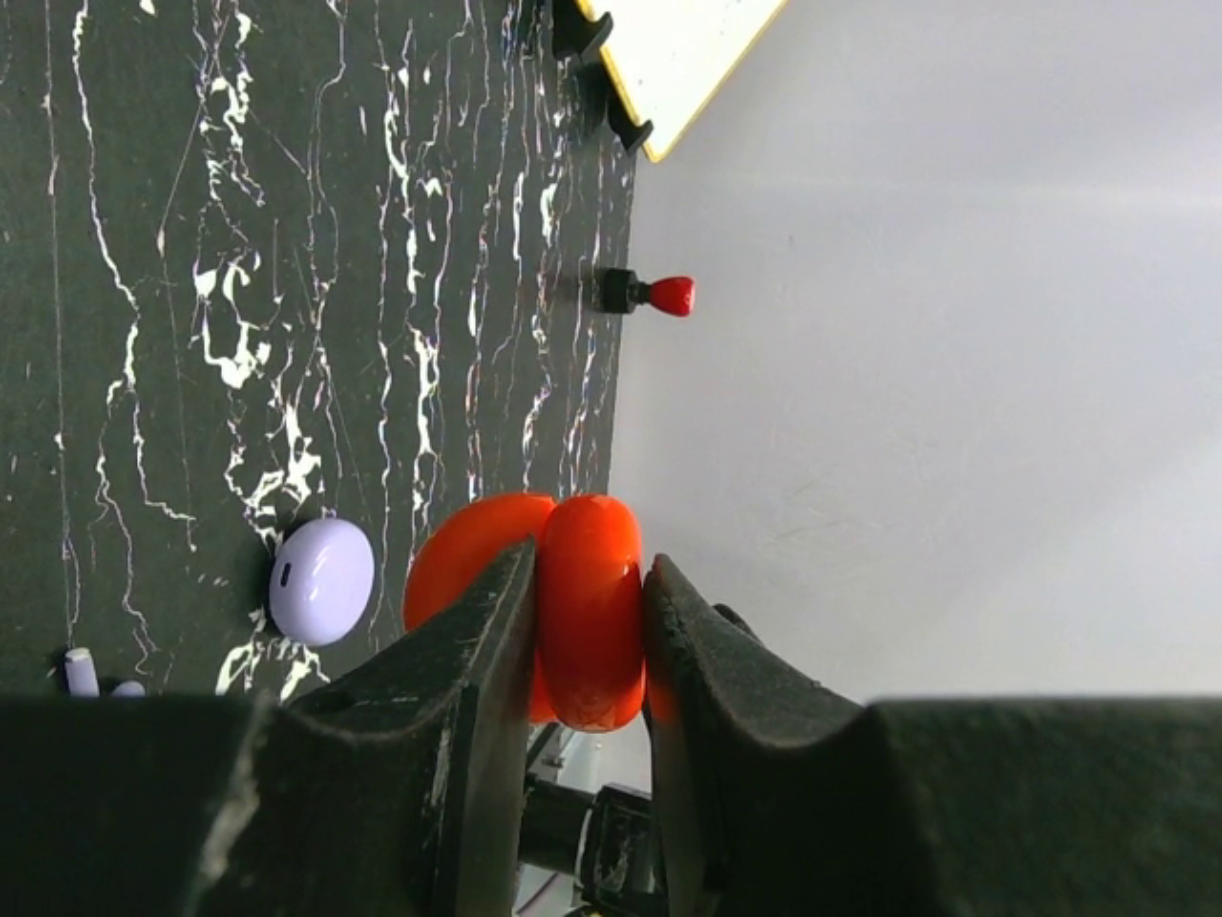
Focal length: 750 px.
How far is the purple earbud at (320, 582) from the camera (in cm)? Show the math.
True size ≈ 4.7 cm
Edges: (301, 640), (341, 520)
Size in pixels = √((341 − 301)² + (640 − 520)²) = 126 px
Depth = focal length × true size / size in pixels = 750 × 4.7 / 126 = 28.0 cm
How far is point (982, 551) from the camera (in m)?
0.72
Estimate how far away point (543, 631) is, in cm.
13.4
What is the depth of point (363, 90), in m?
0.29
